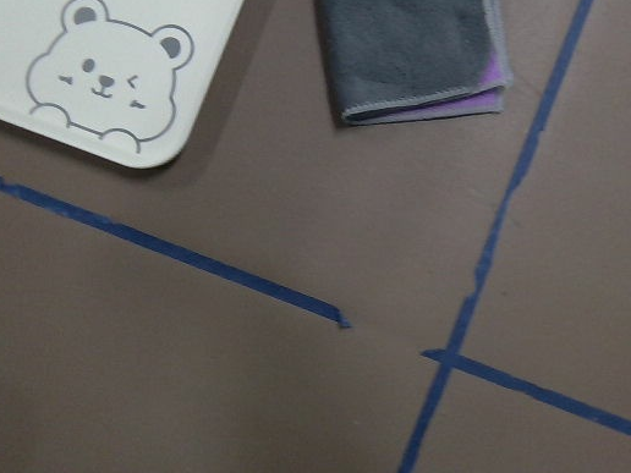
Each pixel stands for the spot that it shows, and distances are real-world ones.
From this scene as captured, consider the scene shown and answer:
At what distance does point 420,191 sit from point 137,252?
20.7cm

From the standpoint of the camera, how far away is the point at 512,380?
396 millimetres

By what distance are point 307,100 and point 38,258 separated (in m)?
0.22

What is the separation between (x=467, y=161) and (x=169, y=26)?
0.791ft

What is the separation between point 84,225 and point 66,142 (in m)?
0.06

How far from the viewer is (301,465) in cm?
39.7

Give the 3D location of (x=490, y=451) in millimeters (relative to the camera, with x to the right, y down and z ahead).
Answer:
(123, 151, 393)

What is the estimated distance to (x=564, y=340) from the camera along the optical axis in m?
0.40

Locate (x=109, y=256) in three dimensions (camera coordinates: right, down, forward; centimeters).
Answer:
(-14.7, 1.4, 41.0)

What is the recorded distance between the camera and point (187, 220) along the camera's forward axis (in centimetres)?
41.0

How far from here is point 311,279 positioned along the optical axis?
0.41 meters

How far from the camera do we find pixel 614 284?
0.40m

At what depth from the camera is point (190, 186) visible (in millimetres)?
412

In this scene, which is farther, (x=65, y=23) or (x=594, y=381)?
(x=65, y=23)

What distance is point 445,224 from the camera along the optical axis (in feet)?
1.33

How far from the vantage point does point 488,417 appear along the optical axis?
1.296ft

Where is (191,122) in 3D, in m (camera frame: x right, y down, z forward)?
(-0.090, -0.082, 0.412)

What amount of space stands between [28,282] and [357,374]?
0.793 feet

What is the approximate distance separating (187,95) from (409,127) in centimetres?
16.3
